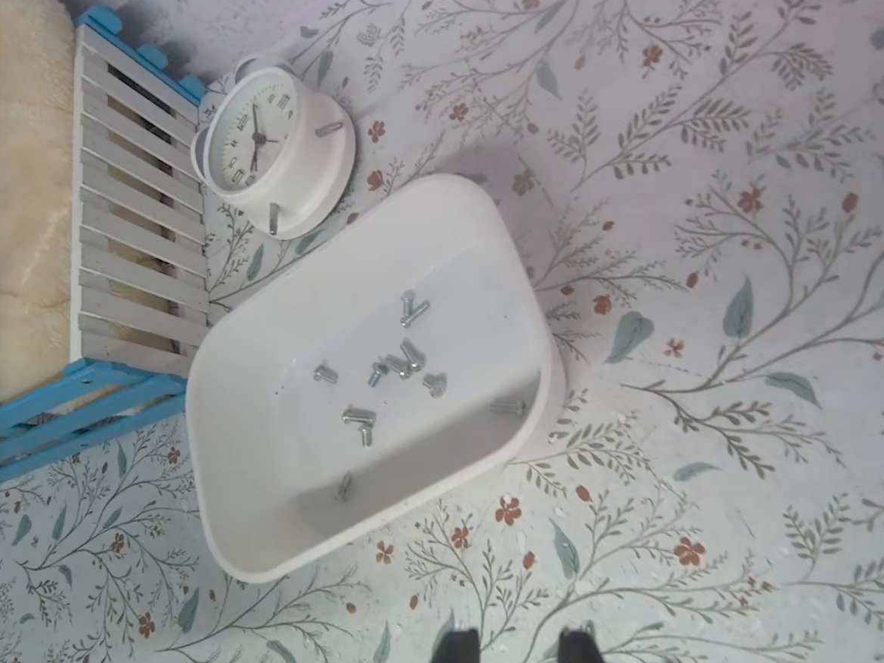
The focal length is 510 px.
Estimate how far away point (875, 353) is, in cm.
25.2
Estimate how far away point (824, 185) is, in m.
0.273
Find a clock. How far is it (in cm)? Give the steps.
Pixel: (275, 142)
Edges: (236, 206), (317, 91)
Size in pixels = √((317 - 236)² + (206 - 91)²) = 141 px
Actual size ≈ 9.9 cm
Depth = focal length × actual size / size in pixels = 510 × 9.9 / 141 = 35.8 cm
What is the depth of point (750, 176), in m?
0.288
